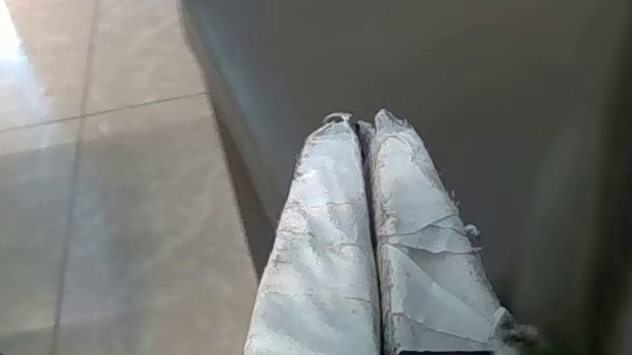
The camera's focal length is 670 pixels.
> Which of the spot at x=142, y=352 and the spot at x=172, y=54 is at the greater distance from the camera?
the spot at x=172, y=54
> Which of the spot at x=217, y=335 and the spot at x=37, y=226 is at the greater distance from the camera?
the spot at x=37, y=226
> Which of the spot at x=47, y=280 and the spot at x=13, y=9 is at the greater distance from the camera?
the spot at x=13, y=9
